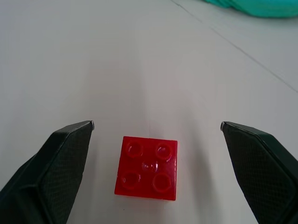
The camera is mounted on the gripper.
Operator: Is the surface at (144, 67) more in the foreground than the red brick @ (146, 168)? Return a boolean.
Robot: false
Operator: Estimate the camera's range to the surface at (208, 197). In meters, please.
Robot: 0.111
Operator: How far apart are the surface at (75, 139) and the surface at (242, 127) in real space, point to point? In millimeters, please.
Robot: 75
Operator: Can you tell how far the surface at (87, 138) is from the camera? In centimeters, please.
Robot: 8.9
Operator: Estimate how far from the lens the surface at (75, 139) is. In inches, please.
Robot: 3.0
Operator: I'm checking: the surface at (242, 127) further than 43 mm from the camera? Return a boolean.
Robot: true
